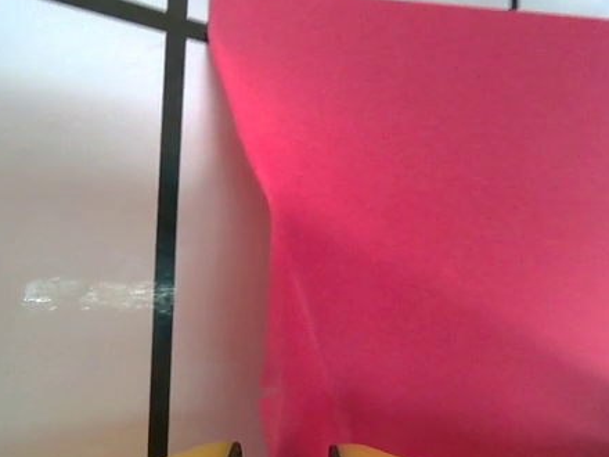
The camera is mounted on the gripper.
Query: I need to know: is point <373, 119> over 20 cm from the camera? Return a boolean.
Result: False
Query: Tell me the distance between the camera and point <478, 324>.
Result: 9.9 cm.
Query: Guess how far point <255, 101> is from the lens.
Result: 11.0 cm.
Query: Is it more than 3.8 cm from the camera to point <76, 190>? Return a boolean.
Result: True
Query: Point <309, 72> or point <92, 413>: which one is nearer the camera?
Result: Point <92, 413>.
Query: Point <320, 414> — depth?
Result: 10.8 cm.
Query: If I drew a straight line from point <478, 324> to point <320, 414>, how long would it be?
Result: 3.6 cm.
